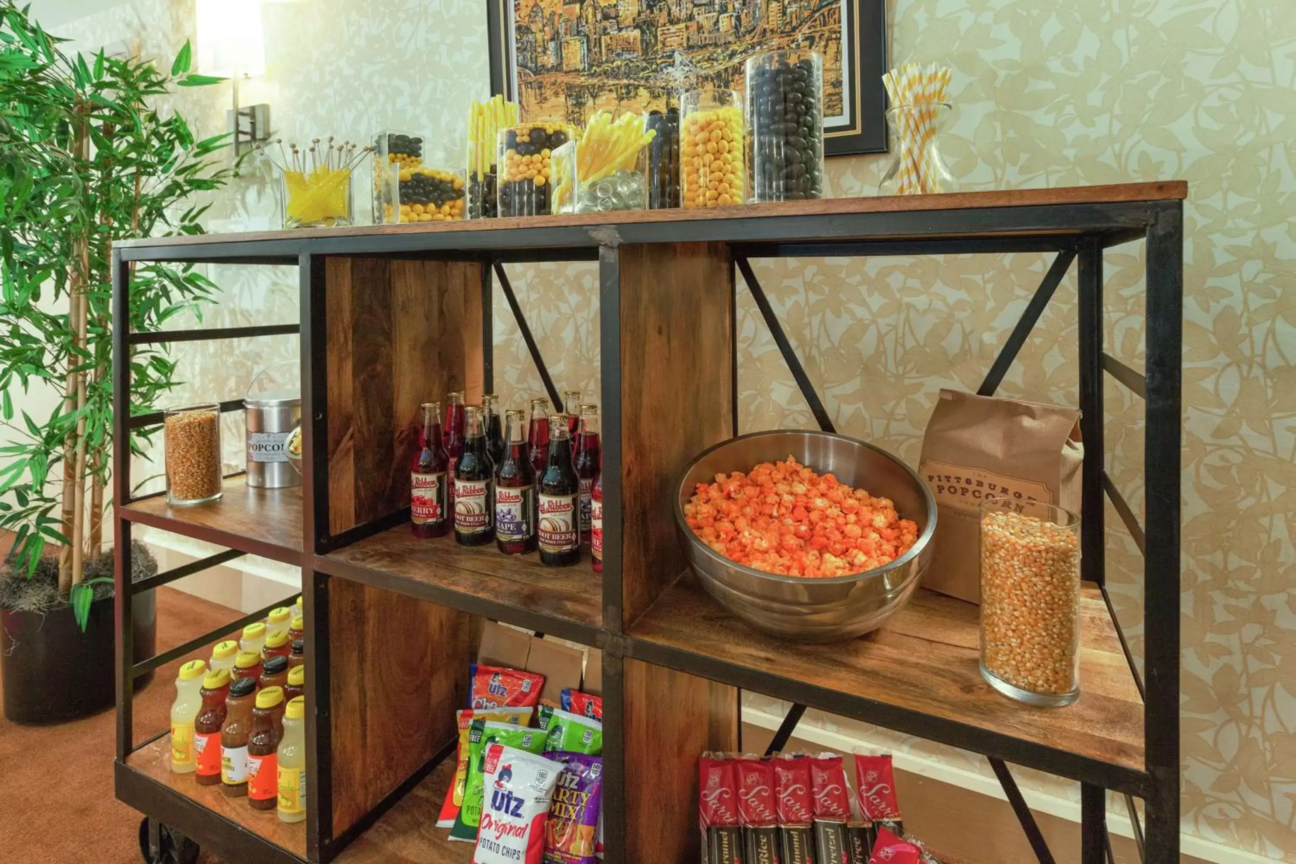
deeper object, the tall glass cylinder jar located at (1030, 601) vs the brown paper bag located at (993, 470): brown paper bag
measured distance the glass jar of candy located at (786, 125) to the brown paper bag located at (993, 470) (m): 0.58
camera range to the glass jar of candy located at (786, 125) (m): 1.25
Euclidean the tall glass cylinder jar located at (1030, 601)–the stainless steel bowl located at (813, 595) (m): 0.25
the point at (332, 401) depth value (m): 1.50
